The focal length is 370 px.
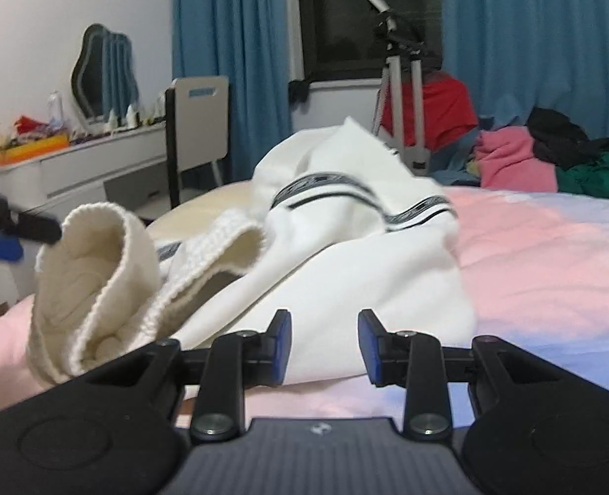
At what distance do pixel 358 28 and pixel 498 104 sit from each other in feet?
2.492

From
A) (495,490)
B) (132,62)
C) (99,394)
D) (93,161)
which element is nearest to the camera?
(495,490)

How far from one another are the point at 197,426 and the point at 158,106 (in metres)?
2.073

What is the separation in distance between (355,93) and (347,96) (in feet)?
0.142

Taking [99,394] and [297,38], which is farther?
[297,38]

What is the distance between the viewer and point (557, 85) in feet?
4.032

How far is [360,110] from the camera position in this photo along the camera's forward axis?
1.694m

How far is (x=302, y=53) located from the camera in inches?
65.85

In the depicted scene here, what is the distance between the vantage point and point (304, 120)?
181.4 cm

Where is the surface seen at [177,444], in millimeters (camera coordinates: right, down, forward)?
(-22, 33, 54)

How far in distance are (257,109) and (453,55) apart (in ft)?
3.229

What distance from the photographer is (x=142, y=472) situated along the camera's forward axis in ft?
0.155

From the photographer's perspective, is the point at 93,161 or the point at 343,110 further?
the point at 343,110

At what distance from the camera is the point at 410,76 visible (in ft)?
3.813

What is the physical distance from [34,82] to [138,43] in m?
0.652

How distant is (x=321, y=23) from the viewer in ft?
5.245

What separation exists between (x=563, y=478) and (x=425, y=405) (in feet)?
0.101

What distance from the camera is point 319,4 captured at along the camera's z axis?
1.561 metres

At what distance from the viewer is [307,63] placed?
66.55 inches

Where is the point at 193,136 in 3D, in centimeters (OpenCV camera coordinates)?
(-37.5, -36.9, 116.2)

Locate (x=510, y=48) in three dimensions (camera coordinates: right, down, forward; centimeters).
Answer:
(88.4, -86.5, 124.3)

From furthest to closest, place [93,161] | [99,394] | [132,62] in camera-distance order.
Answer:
[132,62], [93,161], [99,394]

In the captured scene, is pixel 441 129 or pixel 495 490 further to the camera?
pixel 441 129
